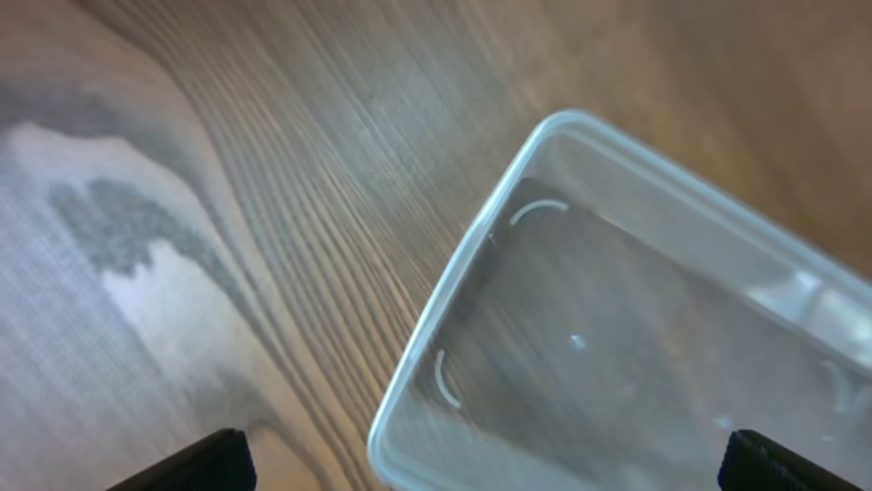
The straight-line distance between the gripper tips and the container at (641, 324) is 10 inches.
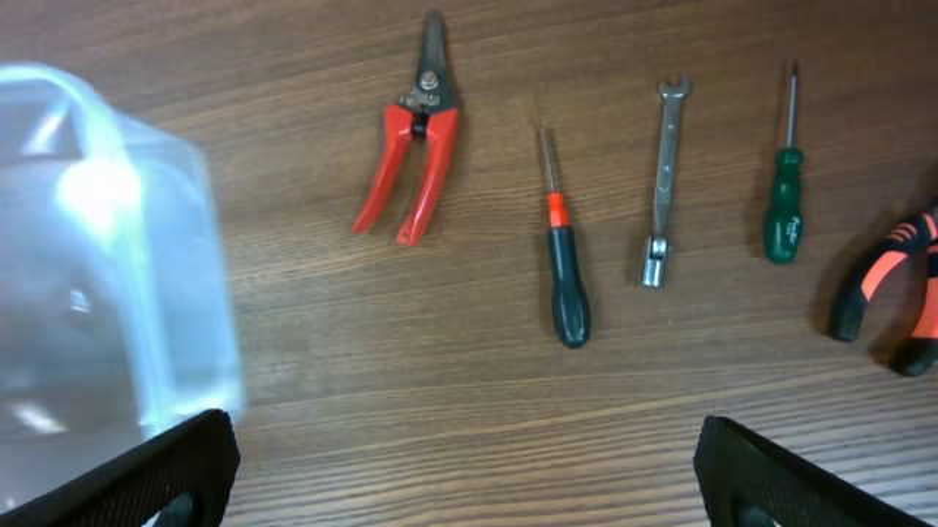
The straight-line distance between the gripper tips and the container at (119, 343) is 14 inches.
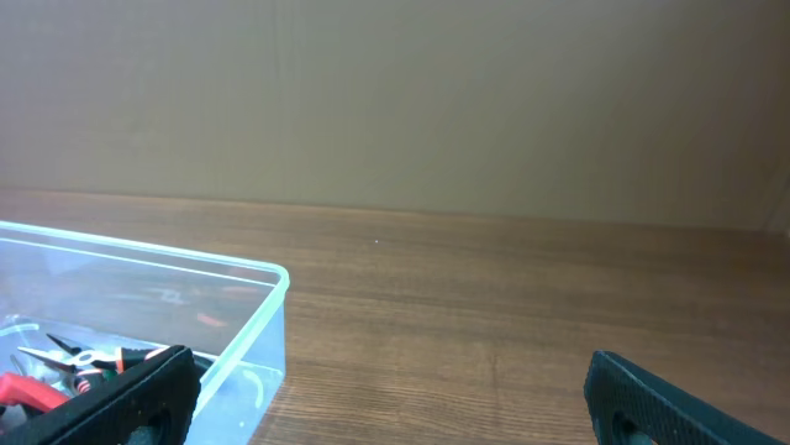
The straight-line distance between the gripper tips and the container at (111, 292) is 14 inches.
